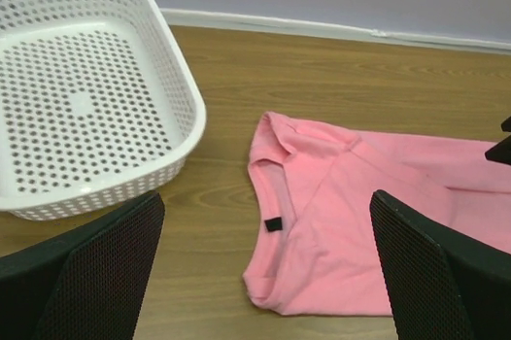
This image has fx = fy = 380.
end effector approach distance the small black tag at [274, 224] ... 13 centimetres
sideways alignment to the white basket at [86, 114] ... left: 24 centimetres
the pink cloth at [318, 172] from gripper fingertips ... 34 centimetres
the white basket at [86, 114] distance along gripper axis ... 25 centimetres
